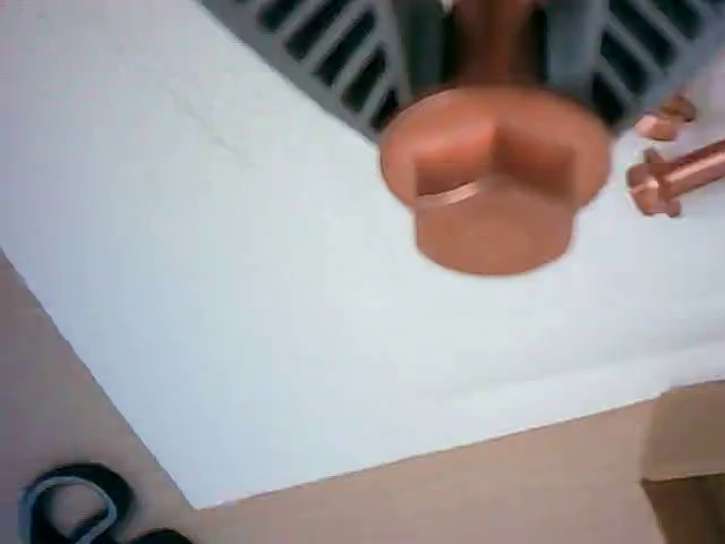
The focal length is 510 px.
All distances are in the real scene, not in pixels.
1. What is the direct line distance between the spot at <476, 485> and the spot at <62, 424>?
20.9 centimetres
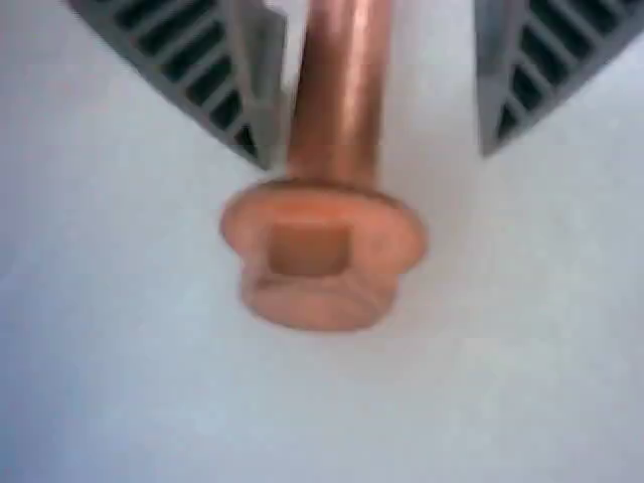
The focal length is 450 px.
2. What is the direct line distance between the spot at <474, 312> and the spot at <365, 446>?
6.0 centimetres
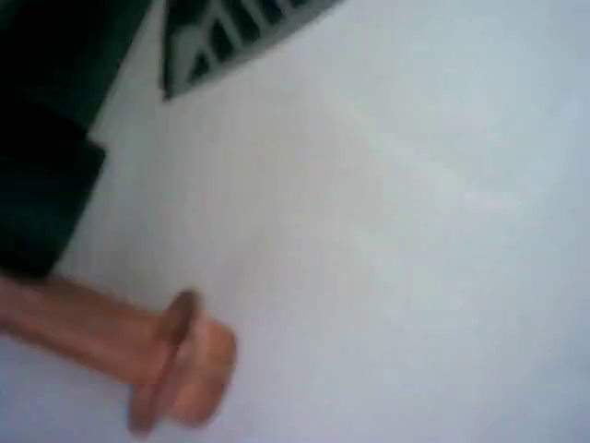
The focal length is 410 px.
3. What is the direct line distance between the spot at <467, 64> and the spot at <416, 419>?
12.4 centimetres
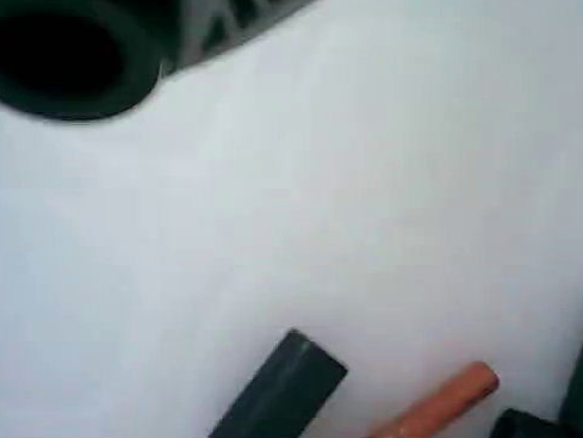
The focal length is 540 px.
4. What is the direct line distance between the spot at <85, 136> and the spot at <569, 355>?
29.7 centimetres
